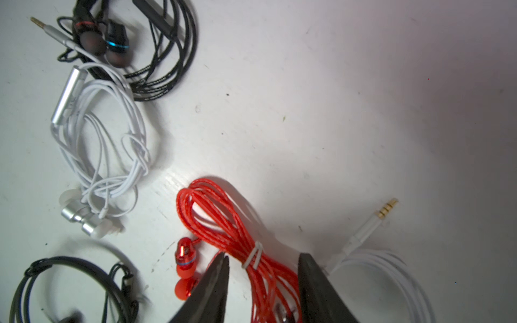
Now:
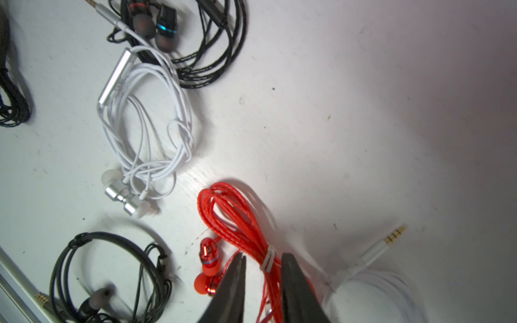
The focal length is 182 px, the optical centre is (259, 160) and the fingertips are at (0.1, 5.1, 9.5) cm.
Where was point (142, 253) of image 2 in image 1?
[105, 276]
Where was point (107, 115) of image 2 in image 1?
[63, 134]
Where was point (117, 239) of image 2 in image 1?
[78, 262]
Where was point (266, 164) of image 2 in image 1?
[226, 171]
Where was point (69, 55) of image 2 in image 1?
[25, 77]
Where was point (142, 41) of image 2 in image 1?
[92, 58]
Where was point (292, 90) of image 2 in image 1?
[246, 95]
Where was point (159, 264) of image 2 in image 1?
[124, 286]
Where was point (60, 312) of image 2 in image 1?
out of view
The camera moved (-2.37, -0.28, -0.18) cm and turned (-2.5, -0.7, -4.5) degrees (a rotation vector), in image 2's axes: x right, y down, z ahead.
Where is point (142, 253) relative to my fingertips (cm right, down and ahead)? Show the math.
Match in image 1: (105, 276)
Lens distortion: small
With the camera's turn undone = (105, 276) rotated by (2.5, 0.7, 4.5) degrees = (105, 252)
Shift in x = 105 - 142 = -37 px
Pixels from centre = 105 - 259 = -154 px
Depth = (focal length * move right - pixels from centre * move ahead) / shift = (182 * (-2.37) - (-154) * (-0.18)) / (-37) = (-431.34 - 27.72) / (-37) = -459.06 / (-37) = 12.4 cm
Right of the camera: about -8.0 cm
Down from the camera: about 6.0 cm
Offset = (right, down, depth) - fingertips = (-8.0, 6.0, 12.4) - (0.1, 5.1, 9.5) = (-8.1, 0.9, 2.9) cm
Between the fingers? no
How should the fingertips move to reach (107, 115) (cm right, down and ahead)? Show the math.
Match in image 1: (63, 134)
Lens distortion: small
With the camera's turn undone = (63, 134) rotated by (2.5, 0.7, 4.5) degrees = (69, 111)
Shift in x = 69 - 107 = -38 px
Pixels from centre = 69 - 259 = -190 px
Depth = (focal length * move right - pixels from centre * move ahead) / shift = (182 * (-2.37) - (-190) * (-0.18)) / (-38) = (-431.34 - 34.2) / (-38) = -465.54 / (-38) = 12.3 cm
Right of the camera: about -10.4 cm
Down from the camera: about -2.8 cm
Offset = (right, down, depth) - fingertips = (-10.4, -2.8, 12.3) - (0.1, 5.1, 9.5) = (-10.5, -7.9, 2.8) cm
Between the fingers? no
